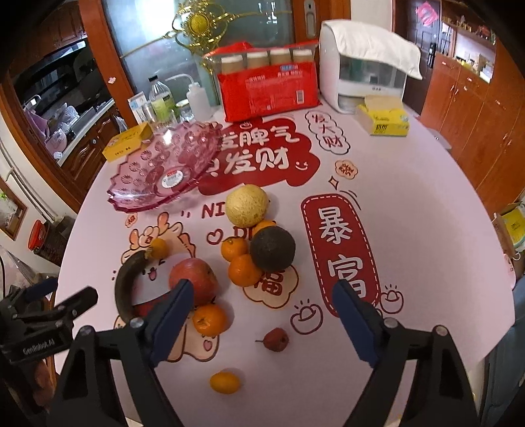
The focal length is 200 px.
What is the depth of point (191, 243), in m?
0.322
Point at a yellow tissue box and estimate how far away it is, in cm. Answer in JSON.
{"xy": [128, 141], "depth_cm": 49.7}
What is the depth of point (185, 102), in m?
0.527
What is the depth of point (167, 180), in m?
0.409
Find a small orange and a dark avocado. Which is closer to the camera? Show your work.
Small orange: at (243, 272), depth ≈ 25.1 cm
Dark avocado: at (272, 248), depth ≈ 22.2 cm
Depths: 22.2 < 25.1
Closer: dark avocado
